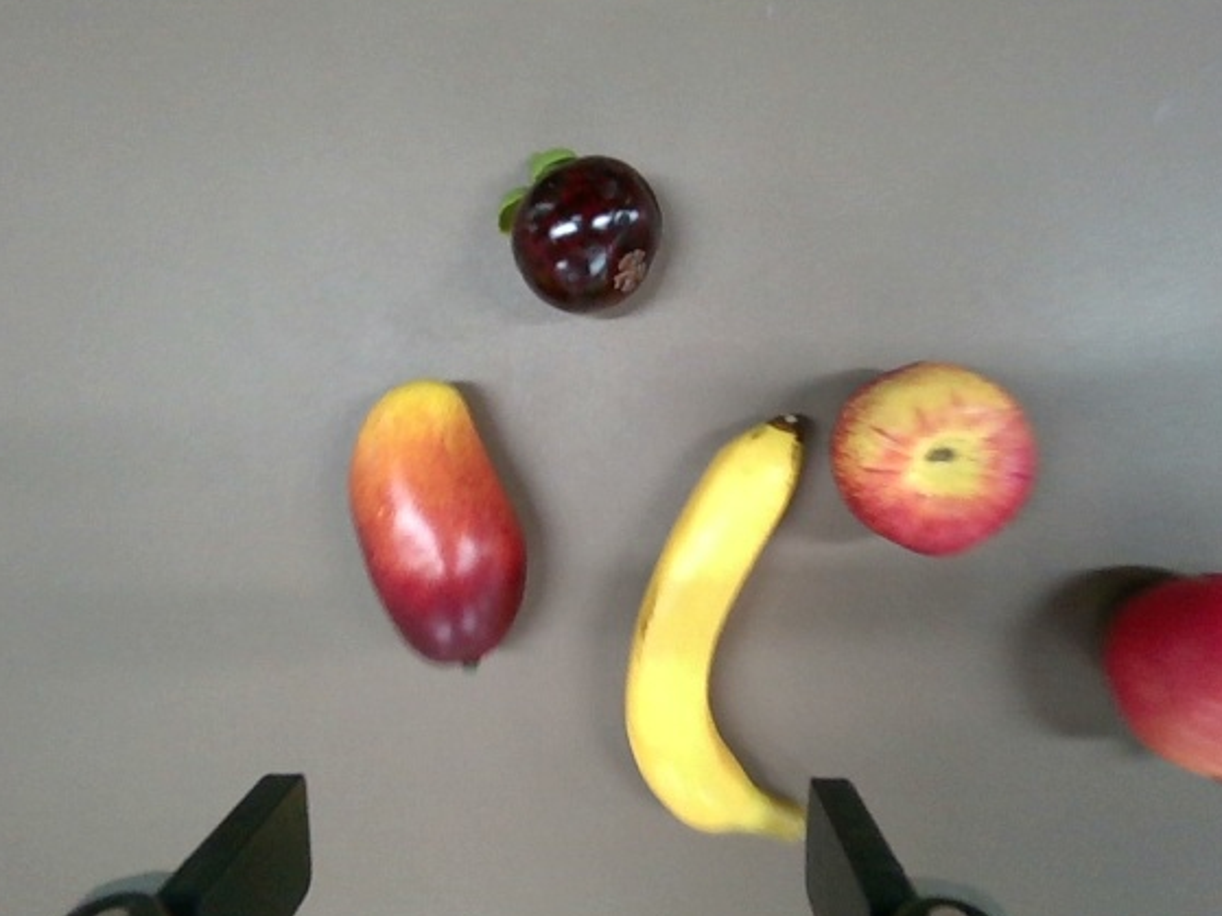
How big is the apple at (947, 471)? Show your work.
Physical span ≈ 7.3 cm
Edge pixels: (863, 386), (1002, 526)
Span in the image = √((1002 − 863)² + (526 − 386)²) = 197 px
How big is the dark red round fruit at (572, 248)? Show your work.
Physical span ≈ 5.9 cm
Edge pixels: (533, 288), (642, 179)
Span in the image = √((642 − 533)² + (288 − 179)²) = 154 px
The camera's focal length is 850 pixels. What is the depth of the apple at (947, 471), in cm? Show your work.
Depth = focal length × physical span / span in the image = 850 × 7.3 / 197 = 31.5 cm
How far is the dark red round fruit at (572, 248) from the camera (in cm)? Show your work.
Depth = focal length × physical span / span in the image = 850 × 5.9 / 154 = 32.6 cm
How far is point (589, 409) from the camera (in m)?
0.381
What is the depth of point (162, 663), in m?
0.421
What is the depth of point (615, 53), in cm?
35.7
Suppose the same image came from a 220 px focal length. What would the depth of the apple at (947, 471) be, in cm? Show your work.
Depth = focal length × physical span / span in the image = 220 × 7.3 / 197 = 8.2 cm
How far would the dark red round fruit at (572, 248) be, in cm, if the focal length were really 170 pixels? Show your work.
Depth = focal length × physical span / span in the image = 170 × 5.9 / 154 = 6.5 cm
